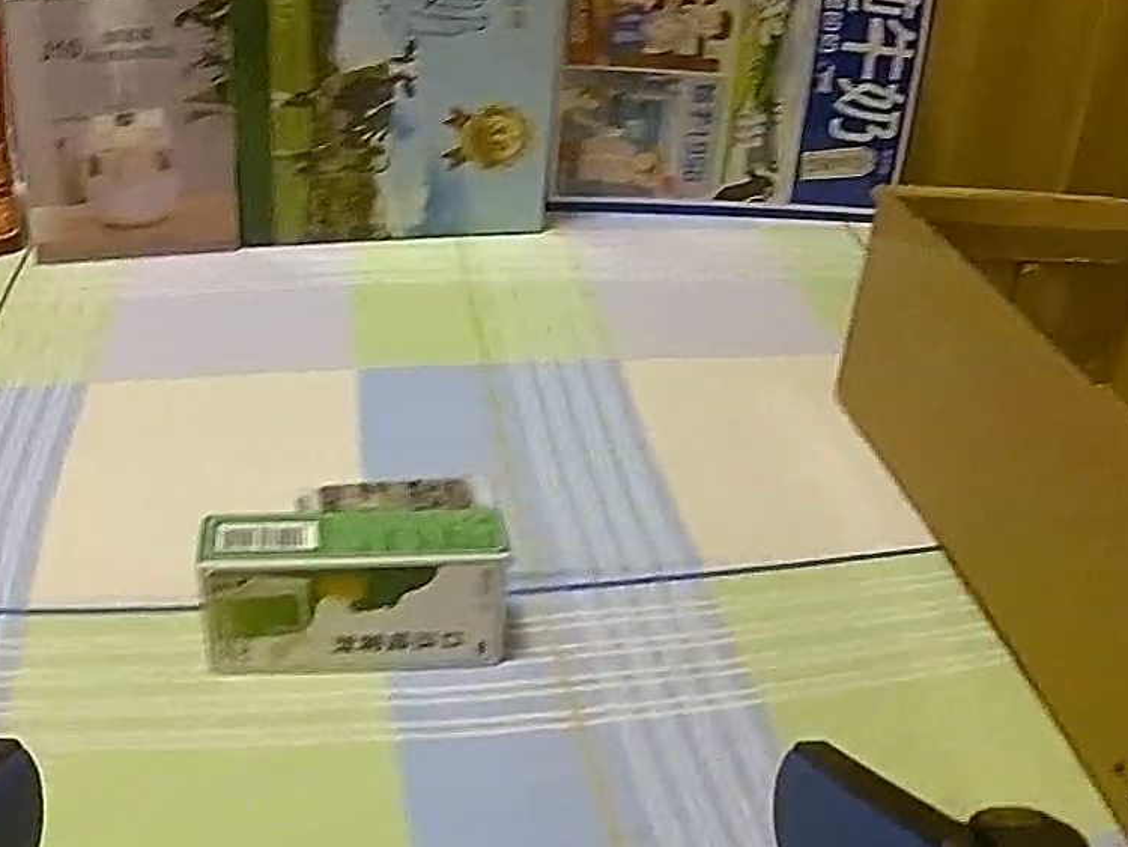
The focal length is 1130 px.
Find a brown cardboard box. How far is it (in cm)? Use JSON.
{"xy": [1061, 367], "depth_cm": 39.2}
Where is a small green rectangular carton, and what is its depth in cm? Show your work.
Pixel: (384, 585)
Edges: (201, 596), (504, 585)
Size in pixels = sqrt((504 - 201)^2 + (596 - 585)^2) = 303 px
Actual size ≈ 11.4 cm
Distance = focal length * actual size / size in pixels = 1130 * 11.4 / 303 = 42.5 cm
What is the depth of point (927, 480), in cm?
51.0
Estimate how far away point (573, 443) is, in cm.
56.3
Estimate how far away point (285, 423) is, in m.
0.569
